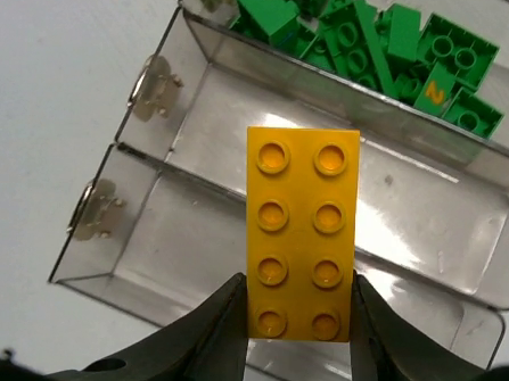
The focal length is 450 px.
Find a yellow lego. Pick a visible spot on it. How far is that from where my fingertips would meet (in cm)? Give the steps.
Where the fingertips would meet: pixel (300, 285), depth ≈ 14.9 cm
Yellow lego: pixel (302, 171), depth ≈ 12.4 cm
Ahead = object depth − fingertip depth = 12.4 − 14.9 = -2.5 cm
Right of the fingertips ≈ 0.2 cm
Down from the fingertips ≈ -3.4 cm
Straight-line distance = √(ahead² + right² + down²) = √((-2.5)² + 0.2² + (-3.4)²) = 4.2 cm
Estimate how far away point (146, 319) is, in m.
0.230
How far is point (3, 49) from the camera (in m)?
0.297
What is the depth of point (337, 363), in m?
0.288
